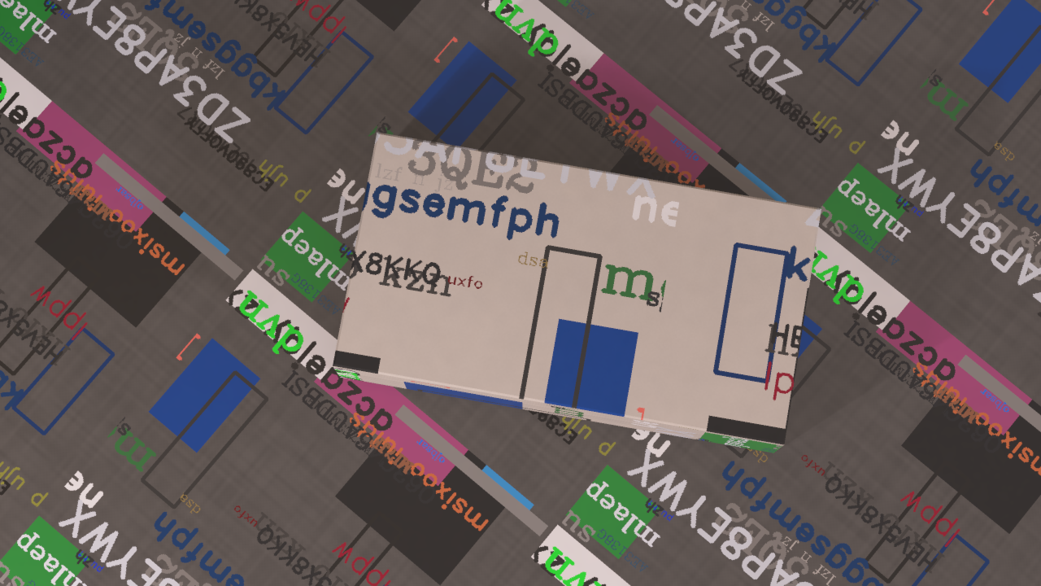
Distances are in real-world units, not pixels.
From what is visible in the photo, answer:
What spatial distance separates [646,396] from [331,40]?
0.196 meters

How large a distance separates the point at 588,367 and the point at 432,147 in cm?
10.3

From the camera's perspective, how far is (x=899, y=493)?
2.857ft

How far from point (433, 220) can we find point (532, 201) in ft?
0.126

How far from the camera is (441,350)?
842 mm

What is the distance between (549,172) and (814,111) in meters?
0.118

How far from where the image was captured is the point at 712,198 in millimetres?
851

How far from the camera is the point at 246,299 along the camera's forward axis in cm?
88.2

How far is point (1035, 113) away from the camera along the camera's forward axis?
895mm

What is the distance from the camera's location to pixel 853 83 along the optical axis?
896 millimetres

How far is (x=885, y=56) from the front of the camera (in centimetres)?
89.8

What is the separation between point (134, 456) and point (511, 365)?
0.155 metres

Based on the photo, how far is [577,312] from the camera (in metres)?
0.844

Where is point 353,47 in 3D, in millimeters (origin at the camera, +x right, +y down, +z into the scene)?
(-67, -99, 898)

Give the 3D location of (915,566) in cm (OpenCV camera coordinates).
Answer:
(15.3, 10.6, 86.6)

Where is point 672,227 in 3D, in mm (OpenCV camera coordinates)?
(58, -25, 849)

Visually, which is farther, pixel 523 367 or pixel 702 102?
pixel 702 102

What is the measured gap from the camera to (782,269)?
847 millimetres
